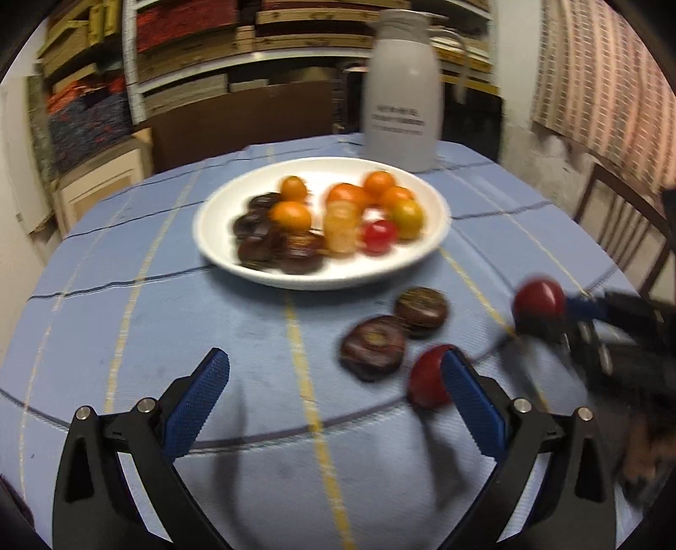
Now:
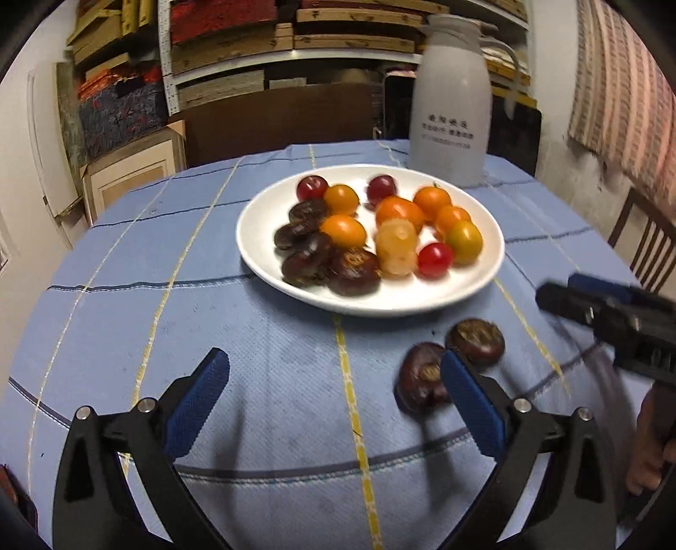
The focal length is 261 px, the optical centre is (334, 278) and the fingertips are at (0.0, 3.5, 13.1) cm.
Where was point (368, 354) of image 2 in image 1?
[316, 325]
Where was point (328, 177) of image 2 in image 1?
[281, 170]
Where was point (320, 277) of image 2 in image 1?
[271, 259]
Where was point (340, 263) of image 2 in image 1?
[288, 245]
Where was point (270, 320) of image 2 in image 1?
[228, 303]
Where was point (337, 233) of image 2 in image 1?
[285, 218]
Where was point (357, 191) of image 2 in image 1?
[307, 181]
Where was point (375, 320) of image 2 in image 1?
[321, 293]
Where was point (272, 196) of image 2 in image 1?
[230, 191]
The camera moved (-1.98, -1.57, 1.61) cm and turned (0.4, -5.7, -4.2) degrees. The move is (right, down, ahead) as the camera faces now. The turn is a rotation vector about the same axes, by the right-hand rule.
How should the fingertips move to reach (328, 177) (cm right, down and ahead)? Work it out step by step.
Match in image 1: (281, 170)
Lens distortion: too large to triangulate
Depth ≈ 32.7 cm
Right of the camera ≈ -0.8 cm
Down from the camera ≈ -13.5 cm
From the fingertips = (right, down, depth) − fingertips = (-0.8, -13.5, 32.7) − (0.0, 3.5, 13.1) = (-0.8, -17.0, 19.6) cm
Between the fingers? no
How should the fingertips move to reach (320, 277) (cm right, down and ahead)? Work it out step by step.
Match in image 1: (271, 259)
Lens distortion: too large to triangulate
Depth ≈ 19.2 cm
Right of the camera = (x − centre x) × depth / focal length = (320 − 334) × 19.2 / 261 = -1.0 cm
Down from the camera = (y − centre y) × depth / focal length = (277 − 278) × 19.2 / 261 = -0.1 cm
From the fingertips = (right, down, depth) − fingertips = (-1.0, -0.1, 19.2) − (0.0, 3.5, 13.1) = (-1.0, -3.6, 6.1) cm
Between the fingers? no
